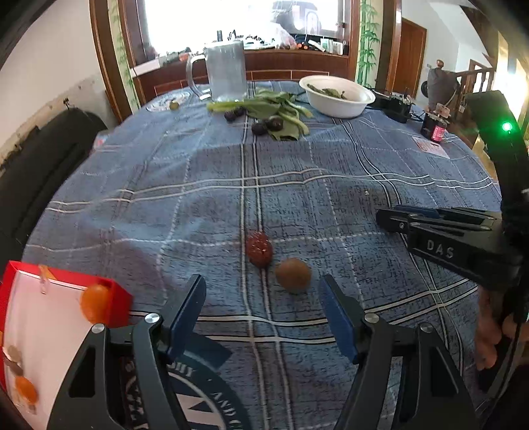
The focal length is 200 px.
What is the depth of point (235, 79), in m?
0.329
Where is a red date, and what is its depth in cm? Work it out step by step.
Pixel: (259, 253)
Endpoints: (259, 231), (259, 268)
Size in the image = 268 - 231 = 37 px
Physical size ≈ 2.9 cm
Depth = focal length · physical size / size in the image = 200 · 2.9 / 37 = 15.7 cm
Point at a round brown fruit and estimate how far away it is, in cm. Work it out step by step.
Pixel: (293, 275)
Endpoints: (276, 279), (311, 271)
Size in the image = √((311 - 276)² + (279 - 271)²) = 36 px
Physical size ≈ 2.5 cm
Depth = focal length · physical size / size in the image = 200 · 2.5 / 36 = 13.9 cm
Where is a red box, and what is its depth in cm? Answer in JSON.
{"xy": [112, 291], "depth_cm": 11.3}
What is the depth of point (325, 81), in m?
0.339
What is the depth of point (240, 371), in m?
0.106
